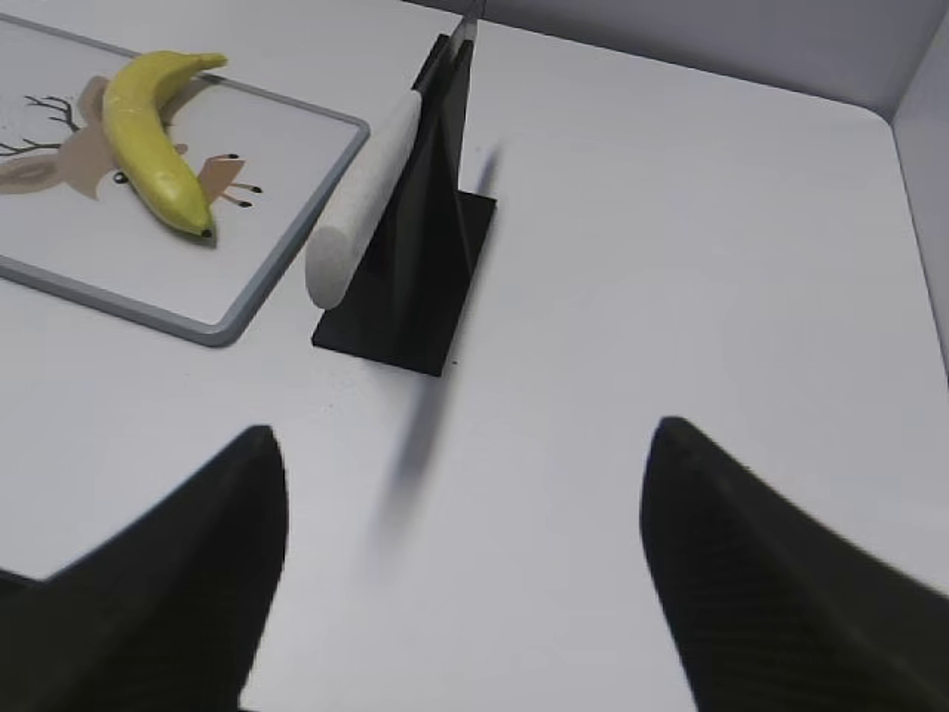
[request] How far are you from the stand at x=408, y=281? Measure from the fingertips.
(1) 86 millimeters
(2) 159 millimeters
(3) 293 millimeters
[reply] (3) 293 millimeters
